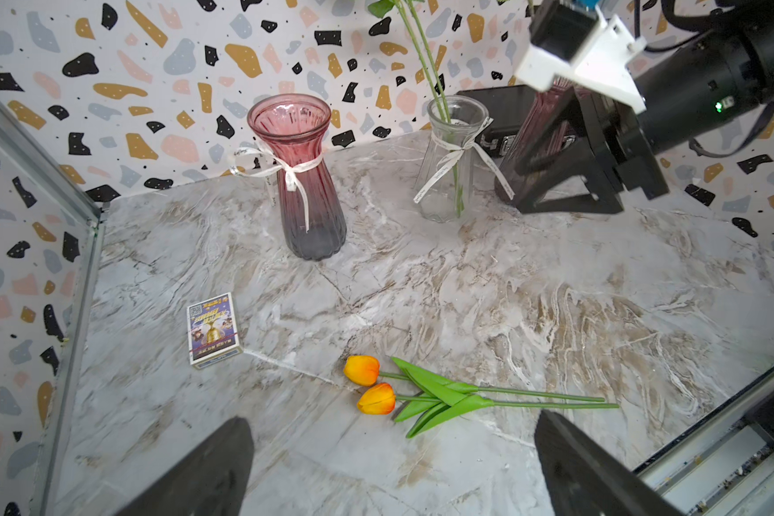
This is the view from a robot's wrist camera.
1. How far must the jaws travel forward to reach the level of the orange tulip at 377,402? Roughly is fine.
approximately 18 centimetres
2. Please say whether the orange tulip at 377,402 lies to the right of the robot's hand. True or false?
false
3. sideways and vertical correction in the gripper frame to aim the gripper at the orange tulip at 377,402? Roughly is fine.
left: 2 centimetres, down: 21 centimetres
